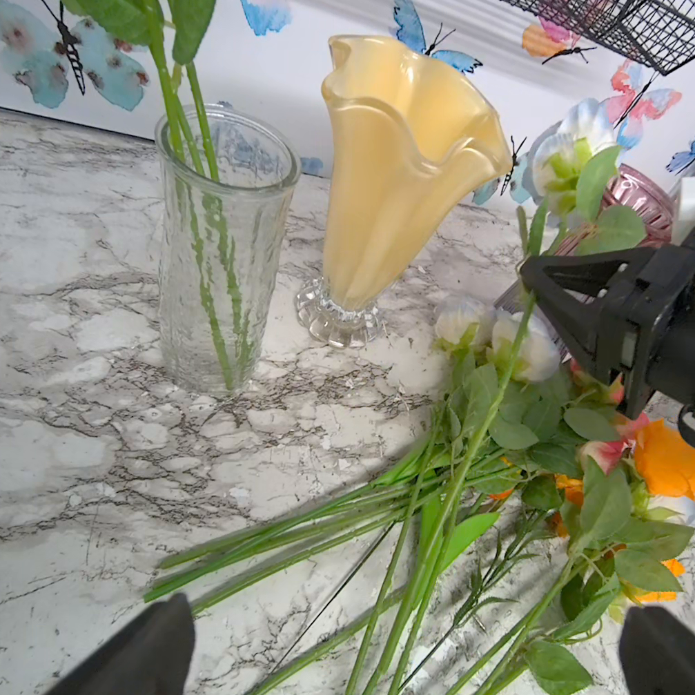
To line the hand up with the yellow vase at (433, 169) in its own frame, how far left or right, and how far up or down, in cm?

1.9 cm to the right, then 5.6 cm up.

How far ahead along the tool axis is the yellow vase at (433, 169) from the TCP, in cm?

Roughly 26.7 cm.

